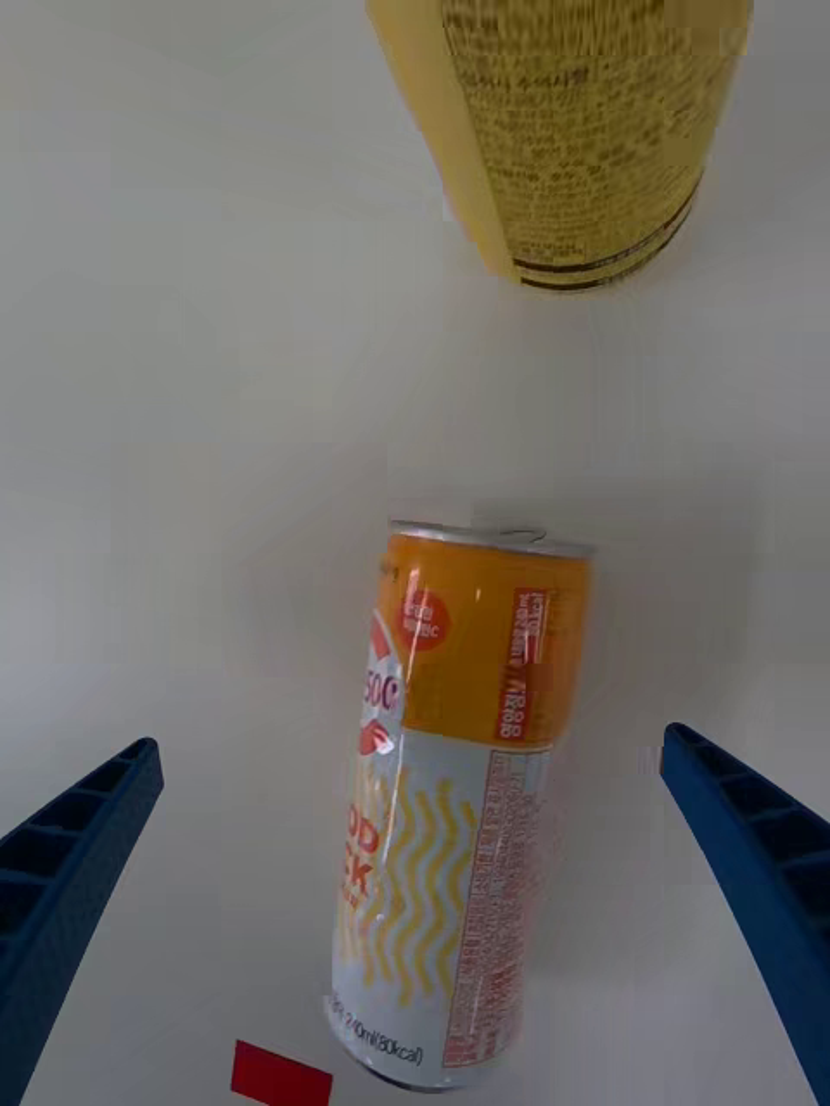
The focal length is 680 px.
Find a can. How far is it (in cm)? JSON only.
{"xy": [471, 674], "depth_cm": 14.9}
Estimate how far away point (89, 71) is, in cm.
22.4
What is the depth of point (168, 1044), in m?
0.23
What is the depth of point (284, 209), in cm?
20.9
